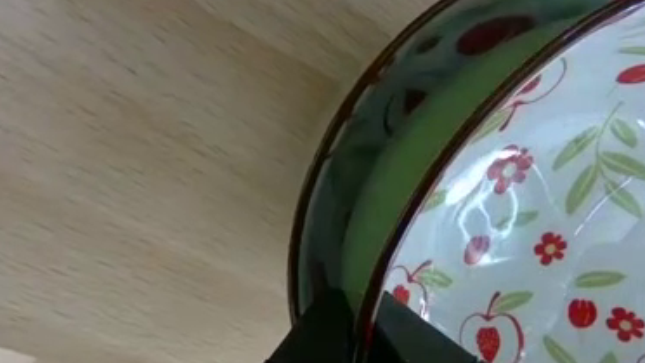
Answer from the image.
When the spot at (x=18, y=197) and the spot at (x=196, y=275) are compared by camera distance, the farther is the spot at (x=196, y=275).
Depth-wise, the spot at (x=221, y=131) exceeds the spot at (x=418, y=47) by five centimetres.
The depth at the spot at (x=612, y=158) is fifteen centimetres.
From where the picture was taken, the spot at (x=623, y=157) is about fifteen centimetres away.
The distance from the camera to the spot at (x=45, y=46) is thirteen centimetres.
Measured in 3D, the distance from the spot at (x=623, y=157) to the spot at (x=221, y=131) is eleven centimetres.
The spot at (x=45, y=46) and the spot at (x=418, y=47) sit about nine centimetres from each other.
